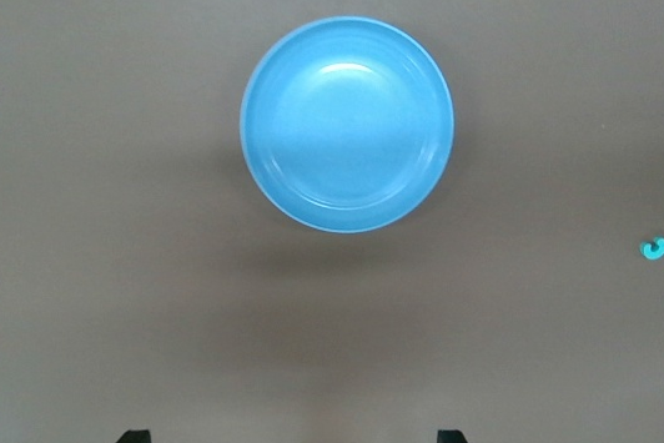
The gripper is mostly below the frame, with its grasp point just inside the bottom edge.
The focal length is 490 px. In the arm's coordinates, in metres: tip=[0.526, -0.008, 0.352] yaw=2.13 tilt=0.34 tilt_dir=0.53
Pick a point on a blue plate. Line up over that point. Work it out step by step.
Blue plate: pixel (348, 126)
Where the gripper would land: (317, 173)
Gap right in the picture ~ 0.033 m
Gap up in the picture ~ 0.045 m
Picture right, in the arm's axes = (cos(yaw), sin(yaw)) = (cos(2.13), sin(2.13)) = (-0.531, 0.848)
Picture up, in the arm's axes = (-sin(yaw), cos(yaw)) = (-0.848, -0.531)
Move = gap right * picture right + gap up * picture up = 0.033 * (-0.531, 0.848) + 0.045 * (-0.848, -0.531) = (-0.056, 0.004) m
Goal = tip + move = (0.526, -0.008) + (-0.056, 0.004) = (0.470, -0.004) m
Distance to move = sqrt((-0.056)**2 + 0.004**2) = 0.056 m
Lined up before moving (within 0.02 m)? 0.056 >= 0.02, so no
